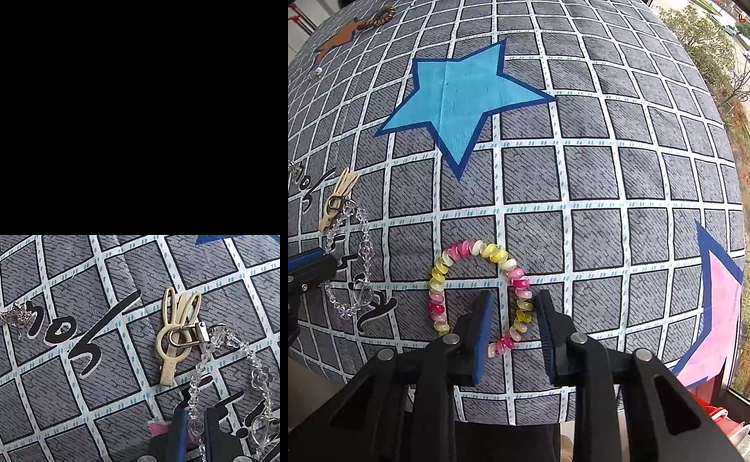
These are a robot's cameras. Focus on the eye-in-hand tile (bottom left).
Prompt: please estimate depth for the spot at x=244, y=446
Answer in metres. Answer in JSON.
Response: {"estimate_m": 0.126}

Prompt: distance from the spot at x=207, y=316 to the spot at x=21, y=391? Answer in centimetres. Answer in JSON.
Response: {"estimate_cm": 13.0}

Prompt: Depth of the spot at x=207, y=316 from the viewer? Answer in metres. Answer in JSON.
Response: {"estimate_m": 0.134}

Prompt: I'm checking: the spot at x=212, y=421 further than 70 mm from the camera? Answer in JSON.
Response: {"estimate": true}

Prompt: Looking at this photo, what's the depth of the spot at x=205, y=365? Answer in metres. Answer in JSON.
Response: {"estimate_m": 0.133}

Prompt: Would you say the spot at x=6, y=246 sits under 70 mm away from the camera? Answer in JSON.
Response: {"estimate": false}

